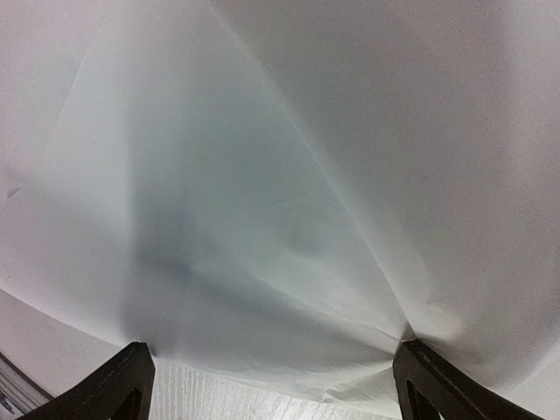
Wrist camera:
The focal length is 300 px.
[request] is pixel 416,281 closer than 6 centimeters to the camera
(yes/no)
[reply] No.
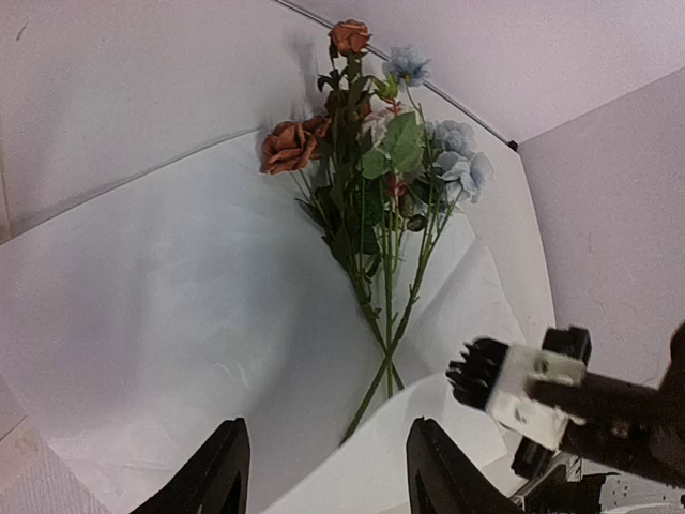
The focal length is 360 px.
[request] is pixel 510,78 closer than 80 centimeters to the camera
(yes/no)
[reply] Yes.
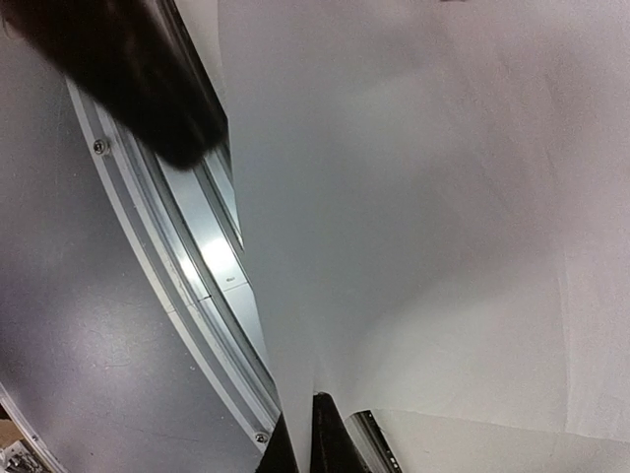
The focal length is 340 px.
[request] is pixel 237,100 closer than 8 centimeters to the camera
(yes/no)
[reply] No.
